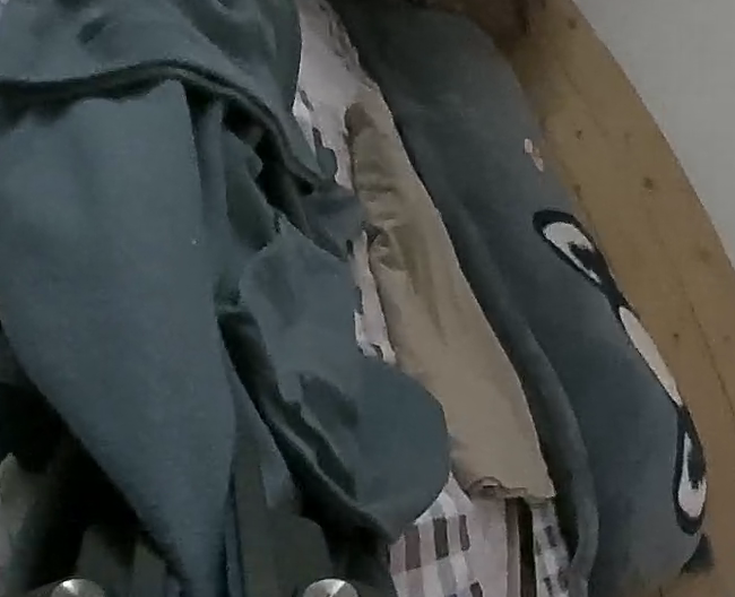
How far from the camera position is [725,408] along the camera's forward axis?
0.997 m

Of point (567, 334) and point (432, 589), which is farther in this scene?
point (567, 334)

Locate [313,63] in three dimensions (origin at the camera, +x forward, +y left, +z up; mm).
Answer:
(701, 49, 245)

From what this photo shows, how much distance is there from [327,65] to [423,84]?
260 millimetres

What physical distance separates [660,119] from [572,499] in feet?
2.491

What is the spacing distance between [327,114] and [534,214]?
1.269 ft

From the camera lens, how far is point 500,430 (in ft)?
2.091

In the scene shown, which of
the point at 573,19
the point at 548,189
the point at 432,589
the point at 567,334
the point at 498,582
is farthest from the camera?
the point at 573,19

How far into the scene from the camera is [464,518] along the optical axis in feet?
1.498

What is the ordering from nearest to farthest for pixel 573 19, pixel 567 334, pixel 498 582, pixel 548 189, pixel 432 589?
pixel 432 589 → pixel 498 582 → pixel 567 334 → pixel 548 189 → pixel 573 19

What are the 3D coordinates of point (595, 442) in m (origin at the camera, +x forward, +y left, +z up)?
(0.739, -0.260, -0.157)

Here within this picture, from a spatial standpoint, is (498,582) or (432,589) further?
(498,582)

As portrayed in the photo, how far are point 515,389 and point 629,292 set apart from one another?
0.487 metres

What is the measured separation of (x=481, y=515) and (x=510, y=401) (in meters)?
0.218

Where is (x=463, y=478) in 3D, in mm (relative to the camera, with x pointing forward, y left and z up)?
(487, -72, -128)

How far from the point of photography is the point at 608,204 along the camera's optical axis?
1.144 meters

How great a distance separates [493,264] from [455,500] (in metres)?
0.441

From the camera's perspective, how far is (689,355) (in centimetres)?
103.8

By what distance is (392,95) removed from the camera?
38.92 inches

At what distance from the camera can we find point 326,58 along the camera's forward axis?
2.574 feet

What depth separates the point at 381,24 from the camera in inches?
40.68

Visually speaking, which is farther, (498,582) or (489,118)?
(489,118)

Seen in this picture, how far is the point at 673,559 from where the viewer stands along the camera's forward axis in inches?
27.97
